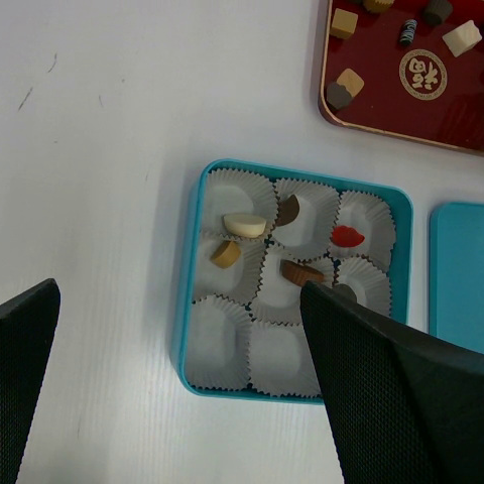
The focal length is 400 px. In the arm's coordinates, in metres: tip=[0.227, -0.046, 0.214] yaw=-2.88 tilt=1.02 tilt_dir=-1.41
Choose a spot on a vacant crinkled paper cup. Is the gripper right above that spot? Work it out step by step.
Vacant crinkled paper cup: at (280, 362)
Where the gripper would land: (147, 296)
Error right in the picture ≈ 0.119 m
Error up in the picture ≈ -0.060 m
Picture right, in the arm's axes = (cos(yaw), sin(yaw)) = (cos(-2.88), sin(-2.88)) = (-0.966, -0.259)
Picture up, in the arm's axes = (-sin(yaw), cos(yaw)) = (0.259, -0.966)
Move = error right × picture right + error up × picture up = 0.119 × (-0.966, -0.259) + (-0.060) × (0.259, -0.966) = (-0.130, 0.027) m
New position = tip + move = (0.227, -0.046) + (-0.130, 0.027) = (0.097, -0.019) m
Distance to move = √((-0.130)² + 0.027²) = 0.133 m
Lined up (within 0.02 m)? 0.133 ≥ 0.02, so no
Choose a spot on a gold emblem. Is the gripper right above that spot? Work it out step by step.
Gold emblem: at (424, 75)
Where the gripper would land: (147, 296)
Error right in the picture ≈ 0.282 m
Error up in the picture ≈ 0.225 m
Picture right, in the arm's axes = (cos(yaw), sin(yaw)) = (cos(-2.88), sin(-2.88)) = (-0.966, -0.259)
Picture up, in the arm's axes = (-sin(yaw), cos(yaw)) = (0.259, -0.966)
Move = error right × picture right + error up × picture up = 0.282 × (-0.966, -0.259) + 0.225 × (0.259, -0.966) = (-0.214, -0.290) m
New position = tip + move = (0.227, -0.046) + (-0.214, -0.290) = (0.013, -0.336) m
Distance to move = √((-0.214)² + (-0.290)²) = 0.360 m
Lined up (within 0.02 m)? 0.360 ≥ 0.02, so no
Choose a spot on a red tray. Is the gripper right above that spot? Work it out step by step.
Red tray: at (464, 118)
Where the gripper would land: (147, 296)
Error right in the picture ≈ 0.325 m
Error up in the picture ≈ 0.181 m
Picture right, in the arm's axes = (cos(yaw), sin(yaw)) = (cos(-2.88), sin(-2.88)) = (-0.966, -0.259)
Picture up, in the arm's axes = (-sin(yaw), cos(yaw)) = (0.259, -0.966)
Move = error right × picture right + error up × picture up = 0.325 × (-0.966, -0.259) + 0.181 × (0.259, -0.966) = (-0.267, -0.259) m
New position = tip + move = (0.227, -0.046) + (-0.267, -0.259) = (-0.040, -0.305) m
Distance to move = √((-0.267)² + (-0.259)²) = 0.372 m
Lined up (within 0.02 m)? 0.372 ≥ 0.02, so no
